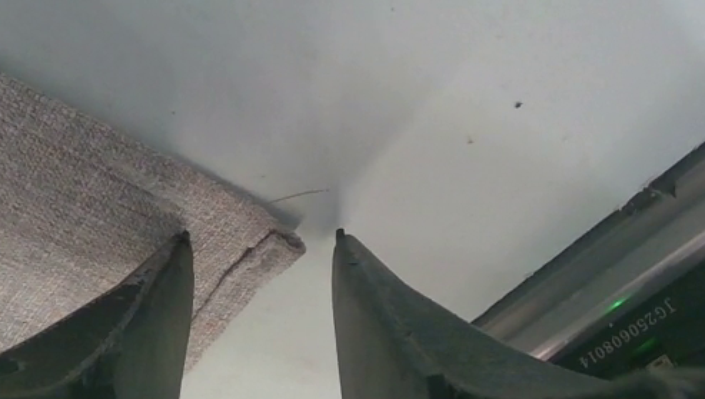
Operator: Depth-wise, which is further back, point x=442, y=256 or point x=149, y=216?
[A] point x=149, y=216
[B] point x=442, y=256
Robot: B
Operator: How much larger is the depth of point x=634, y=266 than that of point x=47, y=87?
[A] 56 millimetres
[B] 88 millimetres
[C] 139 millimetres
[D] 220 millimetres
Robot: B
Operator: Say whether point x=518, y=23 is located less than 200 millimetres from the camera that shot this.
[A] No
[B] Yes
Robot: B
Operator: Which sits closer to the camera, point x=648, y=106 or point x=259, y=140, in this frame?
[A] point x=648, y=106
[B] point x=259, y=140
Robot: B
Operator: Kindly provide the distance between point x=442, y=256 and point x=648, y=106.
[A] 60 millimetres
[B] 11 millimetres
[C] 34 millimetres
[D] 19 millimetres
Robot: A
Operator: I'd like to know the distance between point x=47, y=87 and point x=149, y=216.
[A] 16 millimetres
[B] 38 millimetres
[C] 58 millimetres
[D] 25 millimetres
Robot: B
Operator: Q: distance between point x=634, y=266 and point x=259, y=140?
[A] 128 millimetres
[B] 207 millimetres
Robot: A
